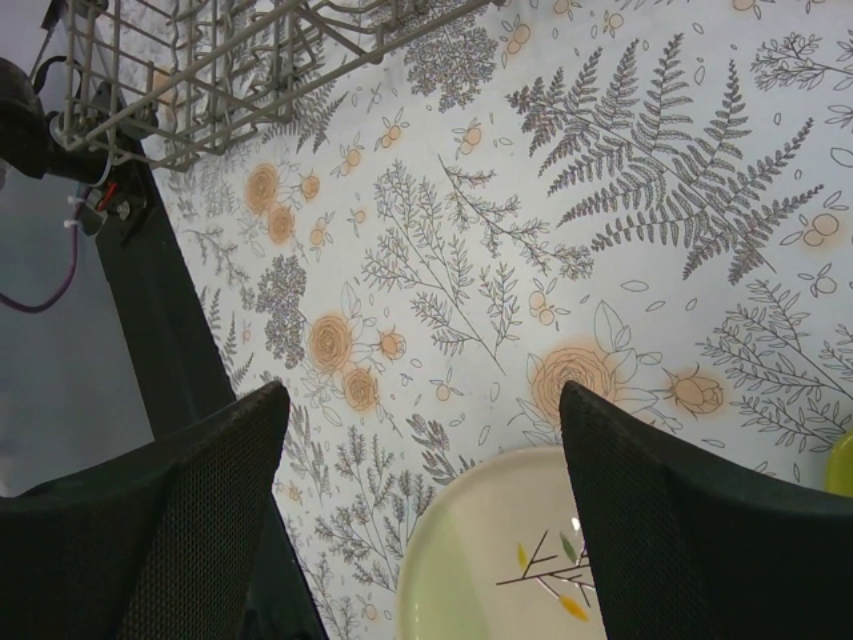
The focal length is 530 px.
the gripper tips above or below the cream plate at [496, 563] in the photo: Above
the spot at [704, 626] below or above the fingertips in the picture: Below
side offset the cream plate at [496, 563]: Right 37 mm
